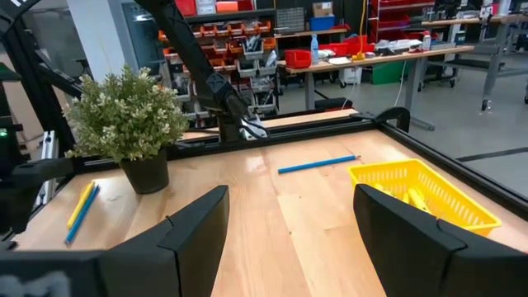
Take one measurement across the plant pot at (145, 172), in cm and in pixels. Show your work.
True span ~ 6.6 cm
Edge pixels: (129, 178), (166, 168)
Apparent span = sqrt((166 - 129)**2 + (178 - 168)**2) = 38 px
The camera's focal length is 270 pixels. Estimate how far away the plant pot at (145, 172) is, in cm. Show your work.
Depth = focal length * true span / apparent span = 270 * 6.6 / 38 = 46.9 cm
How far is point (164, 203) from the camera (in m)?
0.46
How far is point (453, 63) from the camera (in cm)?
349.3
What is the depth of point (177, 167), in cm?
58.5
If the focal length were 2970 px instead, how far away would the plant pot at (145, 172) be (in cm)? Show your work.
Depth = focal length * true span / apparent span = 2970 * 6.6 / 38 = 515.8 cm
